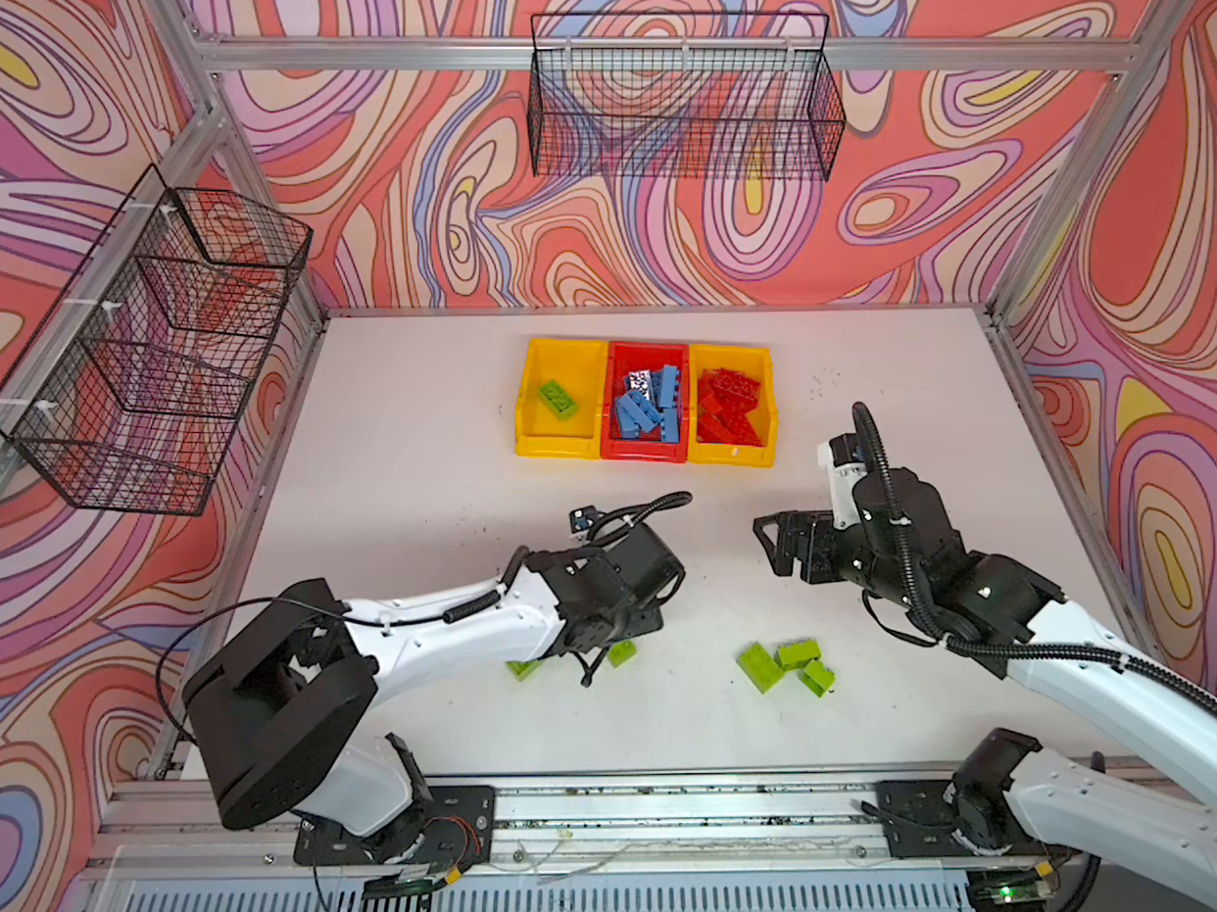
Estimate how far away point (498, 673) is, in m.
0.849
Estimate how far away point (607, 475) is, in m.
1.008
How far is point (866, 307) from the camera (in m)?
1.293
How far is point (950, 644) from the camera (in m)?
0.549
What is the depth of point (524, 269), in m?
1.223
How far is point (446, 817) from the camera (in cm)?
74.2
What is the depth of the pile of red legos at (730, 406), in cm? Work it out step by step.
Real size ≈ 11.8 cm
Edge pixels: (730, 368), (730, 444)
Size in the image = 444 - 368 = 76 px
Focal length ≈ 720 px
Depth = focal length × real size / size in the image = 720 × 11.8 / 76 = 111.8 cm
